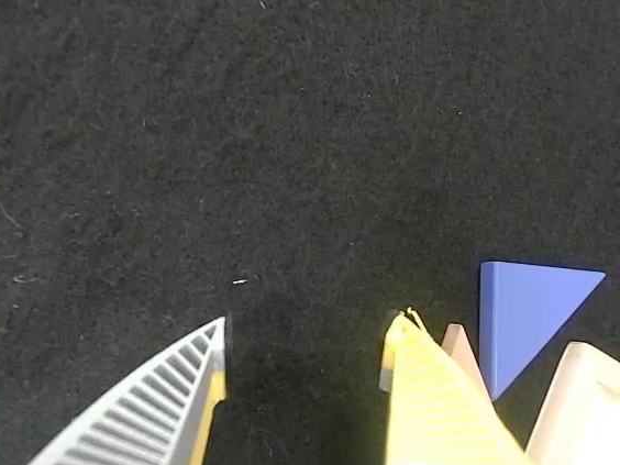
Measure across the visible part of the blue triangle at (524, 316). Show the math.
True size ≈ 3.2 cm
Edges: (479, 277), (551, 339)
Apparent size = √((551 − 479)² + (339 − 277)²) = 95 px
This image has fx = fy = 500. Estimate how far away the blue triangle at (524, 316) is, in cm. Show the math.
Depth = focal length × true size ÷ apparent size = 500 × 3.2 ÷ 95 = 16.8 cm
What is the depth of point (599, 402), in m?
0.18
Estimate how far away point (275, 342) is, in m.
0.16
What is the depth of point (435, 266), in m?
0.17
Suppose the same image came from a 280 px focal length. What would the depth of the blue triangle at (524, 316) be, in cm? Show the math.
Depth = focal length × true size ÷ apparent size = 280 × 3.2 ÷ 95 = 9.4 cm
